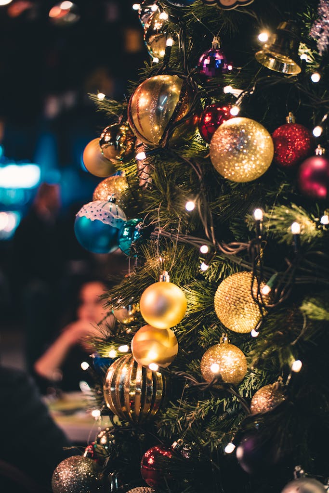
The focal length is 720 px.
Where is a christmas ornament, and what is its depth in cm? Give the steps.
Pixel: (161, 109)
Edge pixels: (142, 141), (179, 77)
Size in pixels = √((179 − 142)² + (141 − 77)²) = 74 px
True size ≈ 9.5 cm
Distance from the camera = focal length × true size ÷ size in pixels = 720 × 9.5 ÷ 74 = 92.4 cm
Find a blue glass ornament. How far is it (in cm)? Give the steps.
Pixel: (99, 226)
Edge pixels: (92, 252), (106, 201)
Size in pixels = √((106 − 92)² + (252 − 201)²) = 53 px
True size ≈ 7.6 cm
Distance from the camera = focal length × true size ÷ size in pixels = 720 × 7.6 ÷ 53 = 103.2 cm
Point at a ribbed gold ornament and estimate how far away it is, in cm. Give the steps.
Pixel: (133, 390)
Edge pixels: (114, 362), (151, 416)
Size in pixels = √((151 − 114)² + (416 − 362)²) = 65 px
True size ≈ 9.0 cm
Distance from the camera = focal length × true size ÷ size in pixels = 720 × 9.0 ÷ 65 = 99.7 cm
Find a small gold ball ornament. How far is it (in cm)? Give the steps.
Pixel: (241, 149)
Edge pixels: (238, 117), (244, 181)
Size in pixels = √((244 − 238)² + (181 − 117)²) = 64 px
True size ≈ 7.7 cm
Distance from the camera = focal length × true size ÷ size in pixels = 720 × 7.7 ÷ 64 = 86.6 cm
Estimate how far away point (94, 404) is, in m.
1.121
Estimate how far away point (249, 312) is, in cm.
88.6
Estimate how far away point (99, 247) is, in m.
1.057
